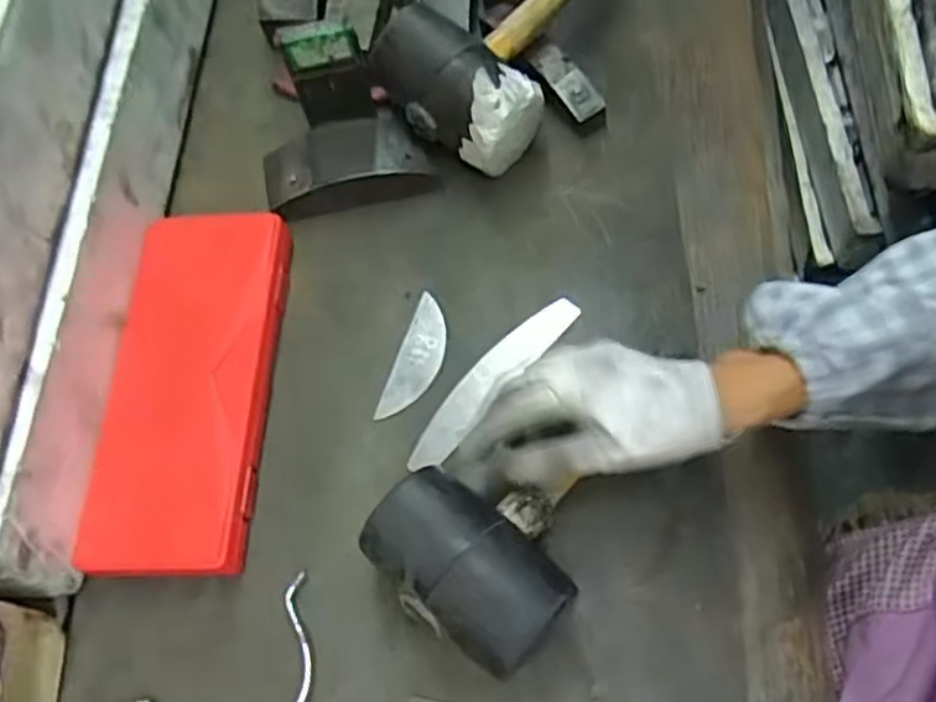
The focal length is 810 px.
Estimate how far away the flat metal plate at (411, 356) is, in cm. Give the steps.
Endpoints: (430, 293), (380, 421)
Physical span ~ 9.4 cm
Apparent span = sqrt((430 - 380)**2 + (421 - 293)**2) = 137 px
Depth = focal length * physical span / apparent span = 810 * 9.4 / 137 = 55.6 cm
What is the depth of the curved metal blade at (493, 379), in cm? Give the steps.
Endpoints: (567, 299), (407, 469)
Physical span ~ 15.5 cm
Apparent span = sqrt((567 - 407)**2 + (469 - 299)**2) = 233 px
Depth = focal length * physical span / apparent span = 810 * 15.5 / 233 = 53.9 cm
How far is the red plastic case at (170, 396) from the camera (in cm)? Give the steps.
Endpoints: (217, 215), (155, 575)
Physical span ~ 23.8 cm
Apparent span = sqrt((217 - 155)**2 + (575 - 215)**2) = 365 px
Depth = focal length * physical span / apparent span = 810 * 23.8 / 365 = 52.8 cm
